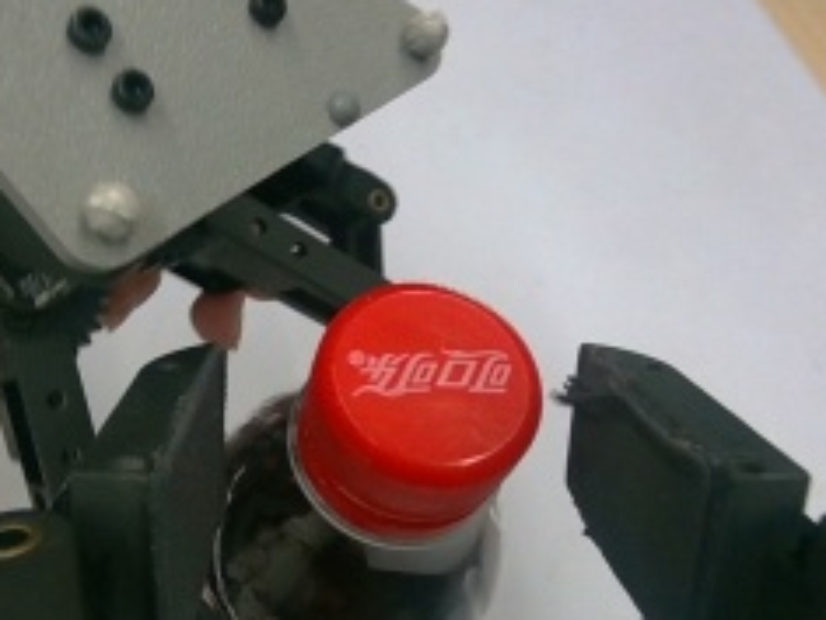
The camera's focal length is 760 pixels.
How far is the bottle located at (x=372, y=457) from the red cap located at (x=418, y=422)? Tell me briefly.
Somewhere around 8 millimeters.
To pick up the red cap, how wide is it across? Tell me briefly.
30 millimeters
